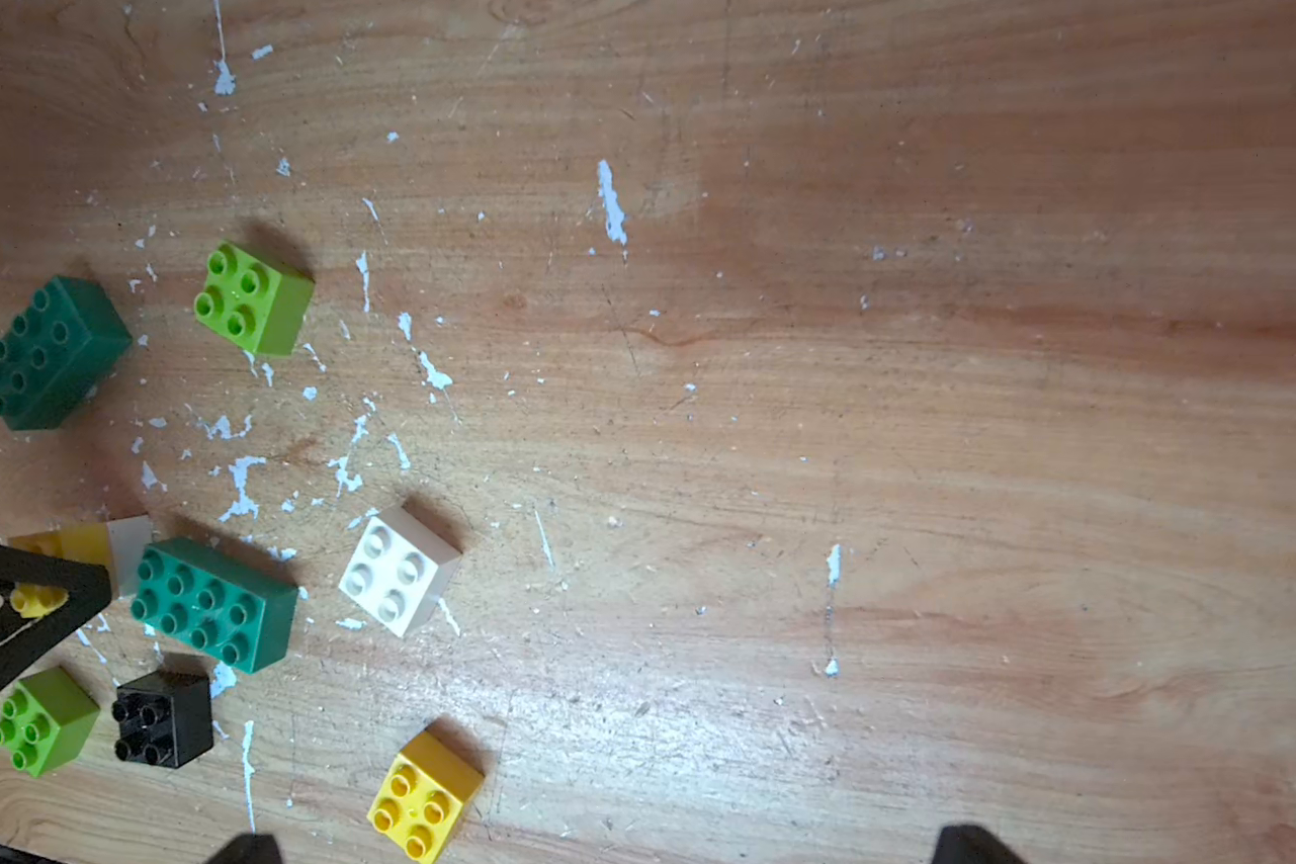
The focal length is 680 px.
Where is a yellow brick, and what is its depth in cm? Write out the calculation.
Position in the image: (429, 786)
Edge pixels: (387, 776), (459, 817)
Apparent span = √((459 − 387)² + (817 − 776)²) = 83 px
Physical span ≈ 3.2 cm
Distance = focal length × physical span ÷ apparent span = 680 × 3.2 ÷ 83 = 26.2 cm
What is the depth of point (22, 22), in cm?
30.4
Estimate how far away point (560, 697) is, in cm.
26.1
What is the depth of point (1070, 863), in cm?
21.7
